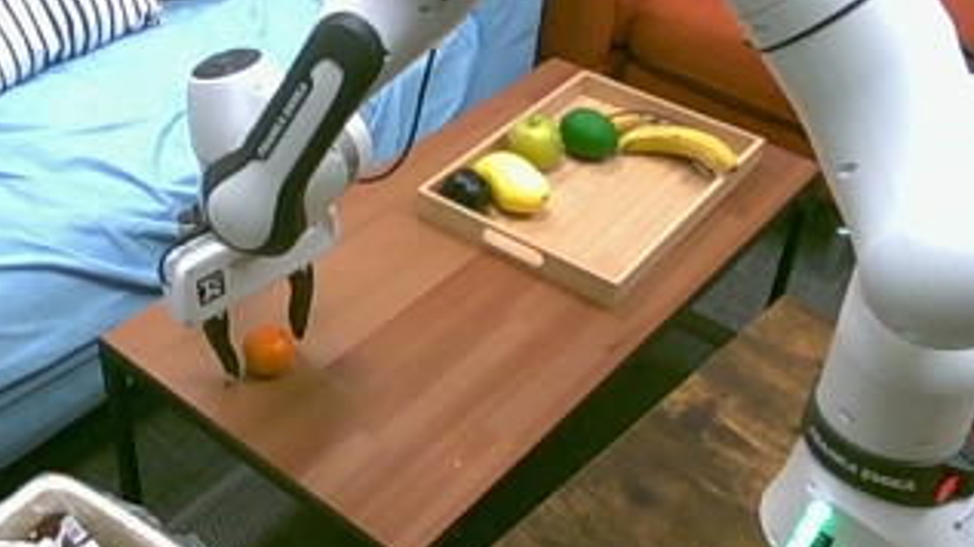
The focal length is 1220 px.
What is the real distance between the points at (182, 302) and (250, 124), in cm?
19.3
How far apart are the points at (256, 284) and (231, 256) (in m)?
0.051
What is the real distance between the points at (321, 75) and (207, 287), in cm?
32.0
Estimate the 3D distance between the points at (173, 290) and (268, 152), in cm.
24.3
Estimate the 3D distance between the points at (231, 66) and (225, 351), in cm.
31.5
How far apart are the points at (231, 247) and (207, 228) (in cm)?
3.1
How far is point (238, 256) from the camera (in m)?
1.206
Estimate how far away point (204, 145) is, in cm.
113.3
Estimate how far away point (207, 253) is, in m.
1.177
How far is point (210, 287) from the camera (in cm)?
119.4
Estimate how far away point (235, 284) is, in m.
1.213
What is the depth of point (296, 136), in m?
0.987
